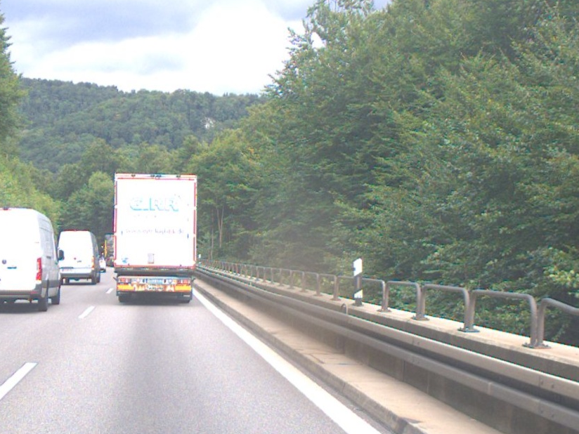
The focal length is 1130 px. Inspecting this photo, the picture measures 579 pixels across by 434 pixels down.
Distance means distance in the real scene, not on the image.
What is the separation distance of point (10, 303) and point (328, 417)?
19615 mm

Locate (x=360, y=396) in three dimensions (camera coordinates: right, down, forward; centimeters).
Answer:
(78, 187, 1250)

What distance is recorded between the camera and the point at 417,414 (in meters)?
10.5

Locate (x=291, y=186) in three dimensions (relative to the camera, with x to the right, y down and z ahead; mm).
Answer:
(101, -1737, 68883)

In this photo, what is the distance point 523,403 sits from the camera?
29.2 ft

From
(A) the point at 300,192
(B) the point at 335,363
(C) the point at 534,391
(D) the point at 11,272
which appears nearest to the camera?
(C) the point at 534,391

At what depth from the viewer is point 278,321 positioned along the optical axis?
2483cm

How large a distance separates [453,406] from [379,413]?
2.34ft

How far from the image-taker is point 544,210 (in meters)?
23.4

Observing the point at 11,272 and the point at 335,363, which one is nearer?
the point at 335,363

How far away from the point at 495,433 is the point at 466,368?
1199 millimetres

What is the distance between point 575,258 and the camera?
2125cm

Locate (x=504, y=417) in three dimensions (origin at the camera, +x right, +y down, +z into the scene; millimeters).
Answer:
(1800, 1617, 9750)

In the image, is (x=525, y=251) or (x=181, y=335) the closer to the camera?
(x=181, y=335)

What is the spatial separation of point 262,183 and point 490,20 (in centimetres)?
2409

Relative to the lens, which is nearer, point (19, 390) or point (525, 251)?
point (19, 390)

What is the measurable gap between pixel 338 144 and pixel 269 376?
4868 cm

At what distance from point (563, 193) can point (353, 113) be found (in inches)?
1490

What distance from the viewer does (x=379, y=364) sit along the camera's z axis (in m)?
15.0

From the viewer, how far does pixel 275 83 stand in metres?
78.3

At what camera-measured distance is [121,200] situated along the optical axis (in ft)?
112

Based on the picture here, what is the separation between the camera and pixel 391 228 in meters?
41.7

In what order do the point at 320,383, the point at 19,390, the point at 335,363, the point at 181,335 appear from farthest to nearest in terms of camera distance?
the point at 181,335
the point at 335,363
the point at 320,383
the point at 19,390
